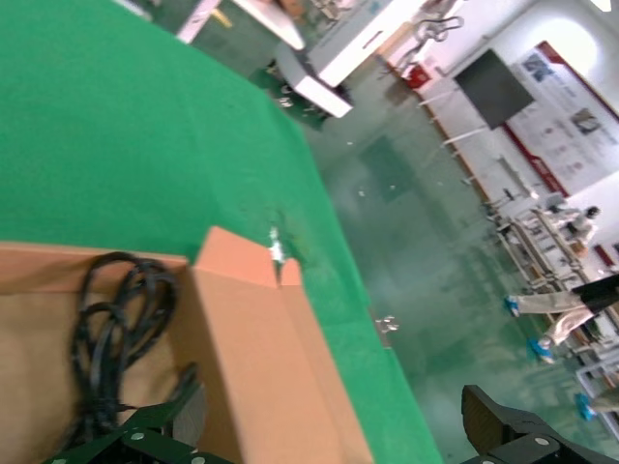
Query: How far is the spot at (507, 119) beyond the spot at (213, 420) as seen from the camera in metres?
Result: 5.566 m
Query: Please report the distance between the lens and the spot at (345, 308). (Unit: metres)
Result: 0.595 m
Query: Let me know the depth of the spot at (572, 411). (Unit: metres)
Result: 4.189 m
Query: What depth does the camera see the spot at (19, 278) at in metres?
Result: 0.258 m
